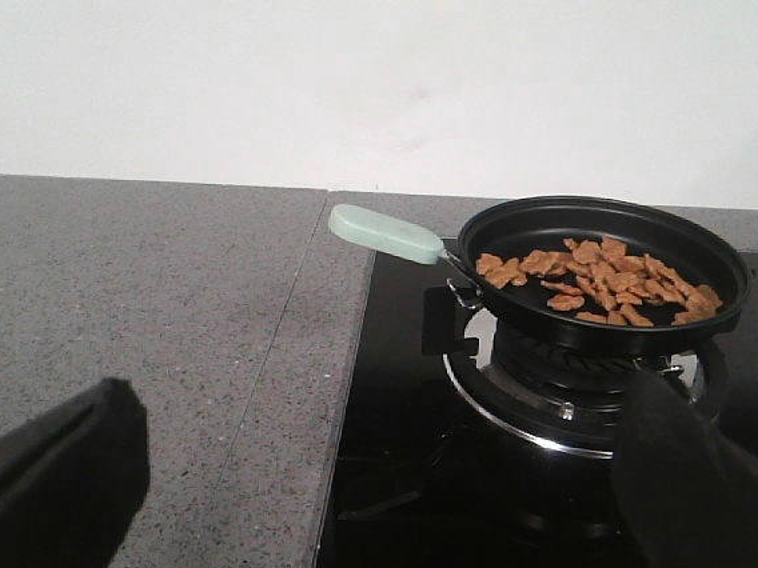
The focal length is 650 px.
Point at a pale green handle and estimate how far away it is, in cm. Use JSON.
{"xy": [366, 227], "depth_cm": 34.5}
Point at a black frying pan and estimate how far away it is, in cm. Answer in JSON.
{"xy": [514, 227], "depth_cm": 45.1}
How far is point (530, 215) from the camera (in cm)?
45.5
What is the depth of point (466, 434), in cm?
38.1
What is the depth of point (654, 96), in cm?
60.7
